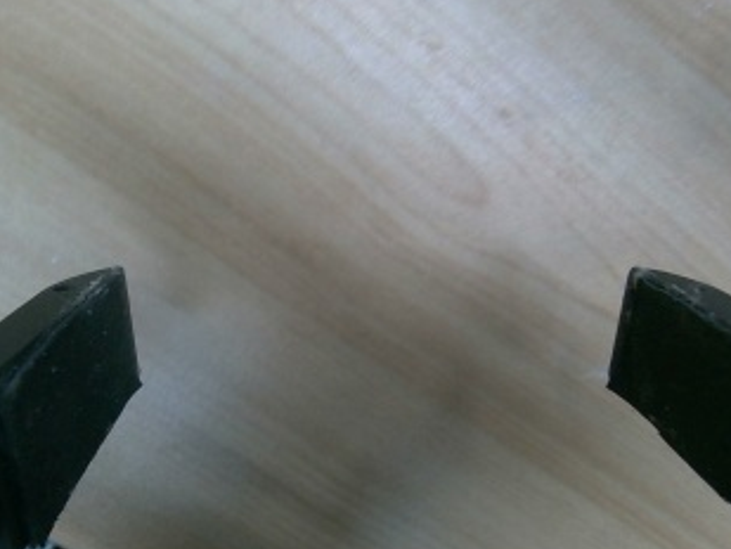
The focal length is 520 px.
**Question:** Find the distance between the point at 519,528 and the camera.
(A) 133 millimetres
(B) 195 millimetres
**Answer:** A

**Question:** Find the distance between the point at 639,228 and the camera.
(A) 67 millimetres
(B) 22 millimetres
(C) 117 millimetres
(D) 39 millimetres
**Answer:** C

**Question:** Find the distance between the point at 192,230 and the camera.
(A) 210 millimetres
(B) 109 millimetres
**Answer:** B

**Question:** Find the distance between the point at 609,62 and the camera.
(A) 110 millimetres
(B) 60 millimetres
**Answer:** A

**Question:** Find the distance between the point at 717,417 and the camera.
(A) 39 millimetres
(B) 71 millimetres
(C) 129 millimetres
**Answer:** B

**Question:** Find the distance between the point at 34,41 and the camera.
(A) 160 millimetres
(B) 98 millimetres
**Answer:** B

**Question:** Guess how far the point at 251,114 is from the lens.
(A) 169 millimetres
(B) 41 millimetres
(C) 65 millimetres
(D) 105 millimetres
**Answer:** D

